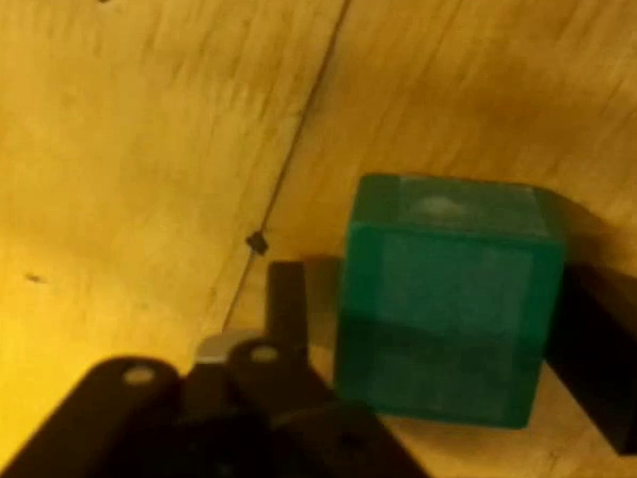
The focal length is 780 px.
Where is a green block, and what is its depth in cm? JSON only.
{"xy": [445, 313], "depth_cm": 14.2}
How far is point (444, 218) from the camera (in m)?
0.14
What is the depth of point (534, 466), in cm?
18.5
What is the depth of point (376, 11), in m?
0.15
